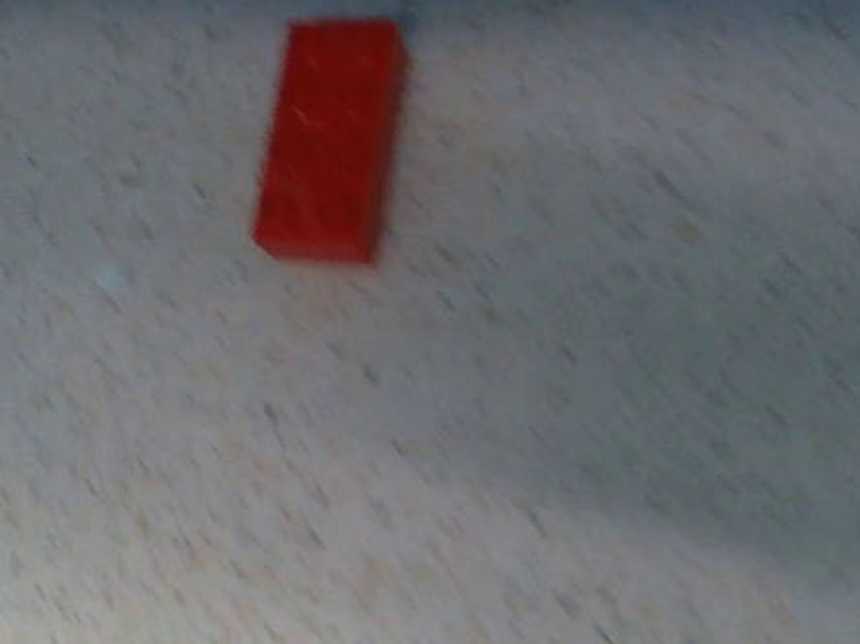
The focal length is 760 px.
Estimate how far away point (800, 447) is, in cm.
18.3
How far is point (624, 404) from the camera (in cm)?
19.5
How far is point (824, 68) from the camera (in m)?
0.19
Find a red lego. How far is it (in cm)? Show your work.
Position in the image: (340, 88)
Edges: (312, 258), (350, 20)
Span in the image = √((350 − 312)² + (258 − 20)²) = 241 px
True span ≈ 6.4 cm
Distance from the camera = focal length × true span ÷ span in the image = 760 × 6.4 ÷ 241 = 20.2 cm
